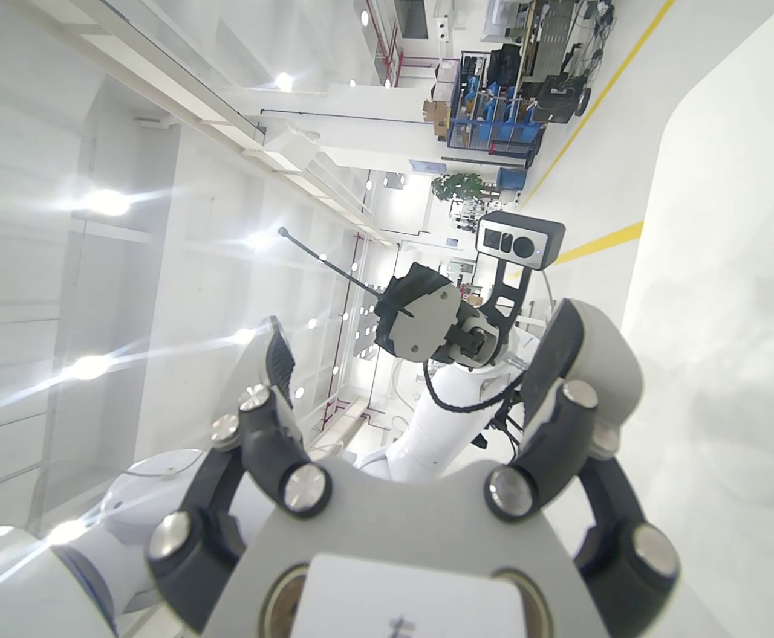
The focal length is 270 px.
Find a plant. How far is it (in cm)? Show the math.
Position in the image: (461, 186)
Opposite edges: (432, 186), (484, 186)
Size in the image = 484 - 432 = 52 px
Real size ≈ 108.0 cm
Distance = focal length * real size / size in the image = 270 * 108.0 / 52 = 560.8 cm
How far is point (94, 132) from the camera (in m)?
3.379
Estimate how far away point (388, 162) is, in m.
5.437
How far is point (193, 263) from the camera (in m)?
4.340
